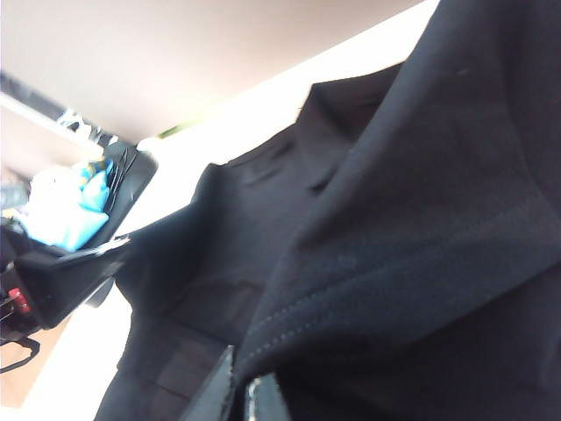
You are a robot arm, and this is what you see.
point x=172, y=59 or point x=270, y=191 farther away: Point x=172, y=59
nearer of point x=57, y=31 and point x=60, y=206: Point x=57, y=31
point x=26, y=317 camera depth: 31.6 cm
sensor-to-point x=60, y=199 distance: 73.0 cm
